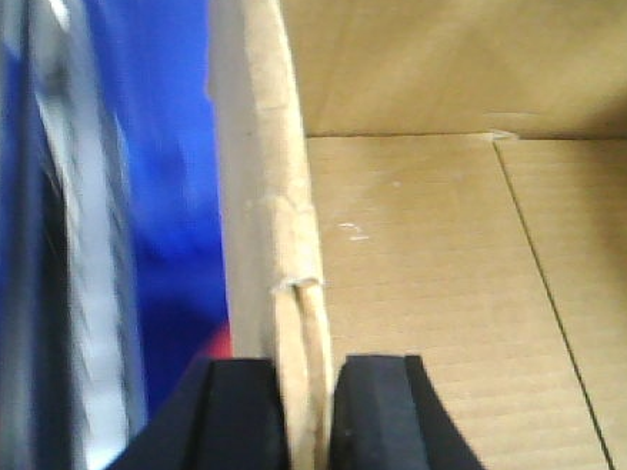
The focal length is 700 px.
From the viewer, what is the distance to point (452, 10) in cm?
29.0

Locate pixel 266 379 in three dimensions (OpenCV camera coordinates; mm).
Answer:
(-7, 20, 100)

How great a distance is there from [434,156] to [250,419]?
293mm

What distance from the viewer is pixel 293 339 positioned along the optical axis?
0.317 feet

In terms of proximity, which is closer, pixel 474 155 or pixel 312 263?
pixel 312 263

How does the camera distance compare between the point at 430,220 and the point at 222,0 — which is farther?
the point at 430,220

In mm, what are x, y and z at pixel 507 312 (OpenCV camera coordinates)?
(90, 36, 332)

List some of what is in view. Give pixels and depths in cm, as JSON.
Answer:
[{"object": "carton", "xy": [497, 290], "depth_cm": 33.6}]

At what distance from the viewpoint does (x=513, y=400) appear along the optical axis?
31.5 cm

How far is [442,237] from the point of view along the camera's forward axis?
0.346 m

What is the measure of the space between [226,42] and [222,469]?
0.322 ft

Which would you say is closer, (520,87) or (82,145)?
(520,87)

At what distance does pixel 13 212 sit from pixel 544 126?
33.1 cm

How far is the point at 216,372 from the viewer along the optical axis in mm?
101

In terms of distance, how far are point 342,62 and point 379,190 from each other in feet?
0.239

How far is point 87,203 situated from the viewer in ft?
1.593

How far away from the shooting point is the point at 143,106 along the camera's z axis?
492 mm

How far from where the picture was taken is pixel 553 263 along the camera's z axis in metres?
0.349
